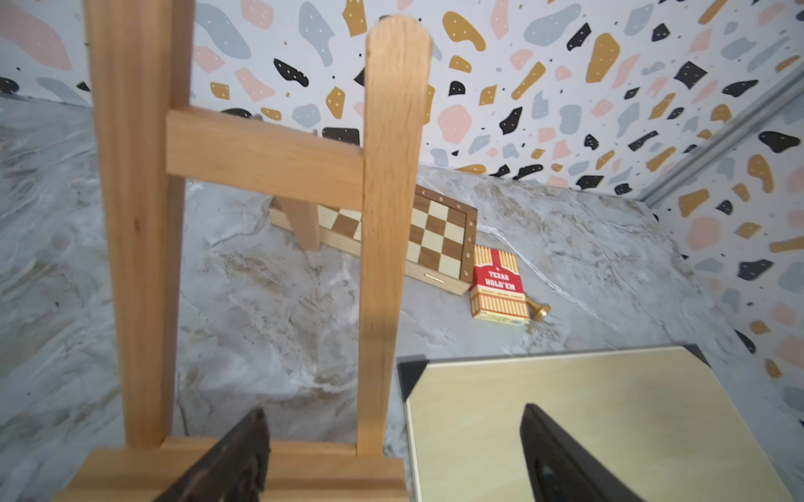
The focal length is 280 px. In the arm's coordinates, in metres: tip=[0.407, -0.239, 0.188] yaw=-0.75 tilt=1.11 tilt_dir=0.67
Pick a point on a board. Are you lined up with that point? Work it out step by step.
Board: at (439, 264)
Where the gripper would land, going straight down: (346, 444)
Offset right in the image ≈ 0.092 m
Offset up in the image ≈ 0.167 m
Image right, in the arm's axes = (cos(yaw), sin(yaw)) = (cos(-0.75), sin(-0.75)) = (0.732, -0.682)
Image up, in the arm's axes = (-sin(yaw), cos(yaw)) = (0.682, 0.732)
Move = offset right × image right + offset up × image up = 0.092 × (0.732, -0.682) + 0.167 × (0.682, 0.732) = (0.181, 0.059) m
Goal = tip + move = (0.407, -0.239) + (0.181, 0.059) = (0.588, -0.180) m
Length of the move = √(0.181² + 0.059²) = 0.190 m
Lined up (within 0.02 m)? 0.190 ≥ 0.02, so no
